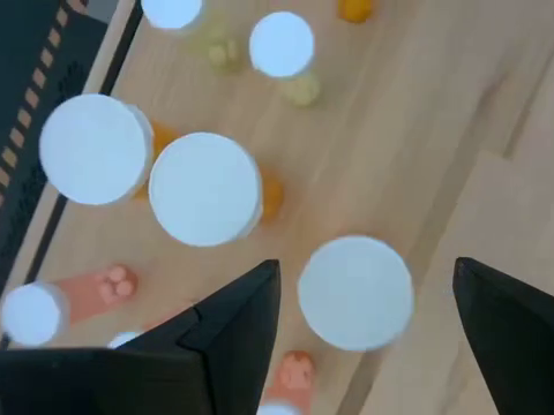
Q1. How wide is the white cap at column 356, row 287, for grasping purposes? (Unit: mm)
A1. 43 millimeters.

